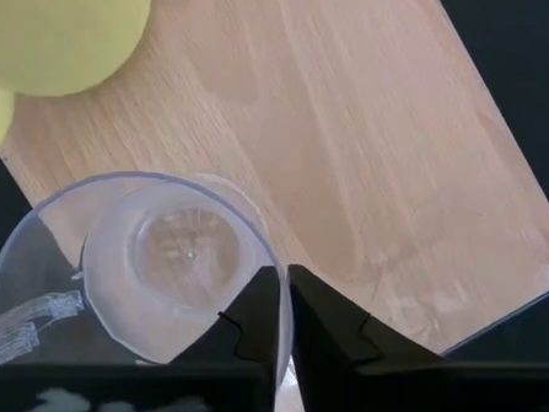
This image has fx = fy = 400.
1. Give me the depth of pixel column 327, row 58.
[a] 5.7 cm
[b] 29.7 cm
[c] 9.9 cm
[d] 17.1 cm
[d] 17.1 cm
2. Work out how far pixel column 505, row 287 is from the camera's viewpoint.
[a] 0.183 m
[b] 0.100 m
[a] 0.183 m
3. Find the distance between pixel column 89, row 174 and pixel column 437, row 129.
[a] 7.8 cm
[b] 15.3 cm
[b] 15.3 cm
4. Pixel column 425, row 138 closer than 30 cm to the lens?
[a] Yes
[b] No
[a] Yes
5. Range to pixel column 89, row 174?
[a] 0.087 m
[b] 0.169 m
[b] 0.169 m
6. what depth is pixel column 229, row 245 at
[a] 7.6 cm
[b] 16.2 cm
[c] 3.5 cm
[b] 16.2 cm
